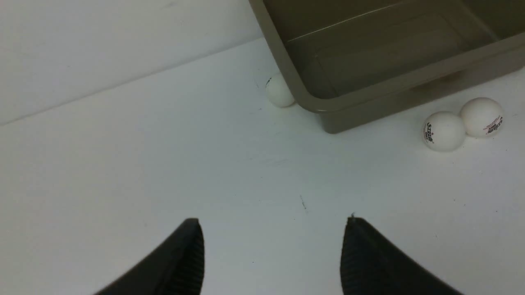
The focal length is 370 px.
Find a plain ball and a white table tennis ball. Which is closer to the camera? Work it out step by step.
Plain ball: at (279, 95), depth ≈ 43.3 cm
White table tennis ball: at (482, 111), depth ≈ 36.8 cm
Comparison: 36.8 < 43.3
Answer: white table tennis ball
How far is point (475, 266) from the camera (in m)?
0.33
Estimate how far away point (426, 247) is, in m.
0.34
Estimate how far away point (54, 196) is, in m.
0.43
